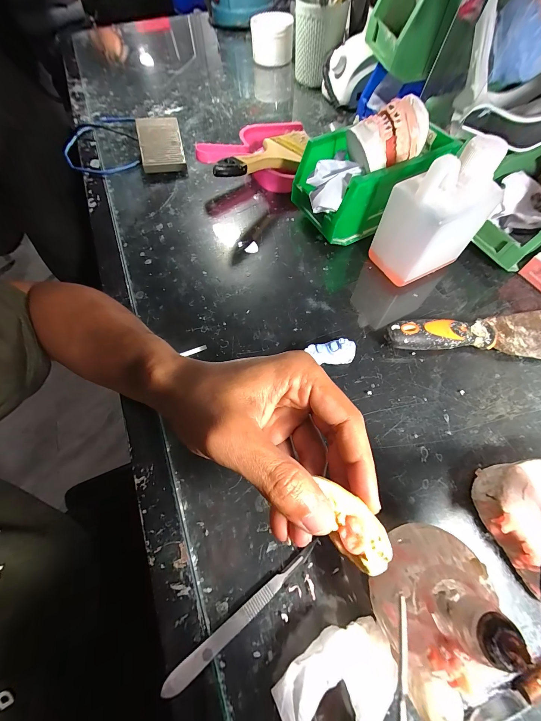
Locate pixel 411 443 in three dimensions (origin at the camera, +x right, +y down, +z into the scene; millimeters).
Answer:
(133, 78, 253)

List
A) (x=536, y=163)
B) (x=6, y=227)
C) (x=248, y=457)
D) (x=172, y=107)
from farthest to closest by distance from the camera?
(x=6, y=227), (x=172, y=107), (x=536, y=163), (x=248, y=457)

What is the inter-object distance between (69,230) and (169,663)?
145.9 centimetres

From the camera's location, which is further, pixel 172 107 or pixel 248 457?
pixel 172 107

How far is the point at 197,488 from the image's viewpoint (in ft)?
0.795

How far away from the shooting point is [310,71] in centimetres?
53.0

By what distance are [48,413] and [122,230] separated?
3.291 feet

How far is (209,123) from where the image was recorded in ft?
1.674

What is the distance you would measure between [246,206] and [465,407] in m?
0.392

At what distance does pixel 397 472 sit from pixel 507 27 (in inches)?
17.57

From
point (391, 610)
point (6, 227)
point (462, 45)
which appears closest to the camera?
point (391, 610)

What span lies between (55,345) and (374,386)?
0.308 metres

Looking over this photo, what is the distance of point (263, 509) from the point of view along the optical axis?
0.232m

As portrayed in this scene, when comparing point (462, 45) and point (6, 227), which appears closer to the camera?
point (462, 45)

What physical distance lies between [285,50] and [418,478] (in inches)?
33.14

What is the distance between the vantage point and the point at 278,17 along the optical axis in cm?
56.3

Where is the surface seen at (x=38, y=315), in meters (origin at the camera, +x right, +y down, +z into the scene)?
(-0.207, -0.040, 0.240)

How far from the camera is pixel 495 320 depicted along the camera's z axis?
29.7cm

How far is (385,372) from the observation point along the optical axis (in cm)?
28.6

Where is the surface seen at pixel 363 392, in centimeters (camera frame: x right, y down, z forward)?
(9.6, 3.2, 27.7)

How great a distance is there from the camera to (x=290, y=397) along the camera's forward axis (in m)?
0.157

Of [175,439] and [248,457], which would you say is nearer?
[248,457]

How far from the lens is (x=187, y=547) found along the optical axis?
0.224 metres
